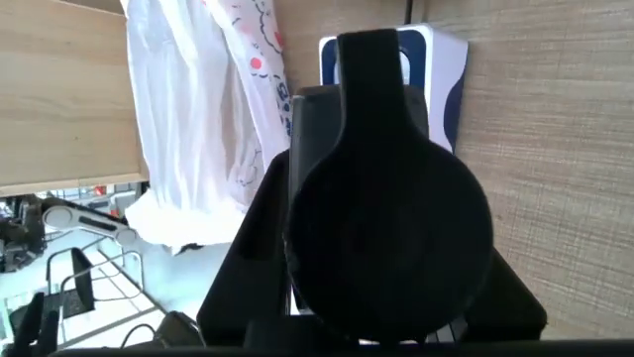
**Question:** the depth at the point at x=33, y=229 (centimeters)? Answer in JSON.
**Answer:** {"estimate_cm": 130.0}

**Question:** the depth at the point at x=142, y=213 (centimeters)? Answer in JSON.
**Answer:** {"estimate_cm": 37.0}

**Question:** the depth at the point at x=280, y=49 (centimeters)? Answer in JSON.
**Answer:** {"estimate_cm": 35.2}

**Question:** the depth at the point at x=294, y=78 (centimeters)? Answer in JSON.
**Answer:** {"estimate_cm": 36.0}

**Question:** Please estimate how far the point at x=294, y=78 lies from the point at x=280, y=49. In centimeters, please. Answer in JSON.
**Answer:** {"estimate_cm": 3.4}

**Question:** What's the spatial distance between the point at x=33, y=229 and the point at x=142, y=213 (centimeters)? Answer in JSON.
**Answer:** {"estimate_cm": 133.8}

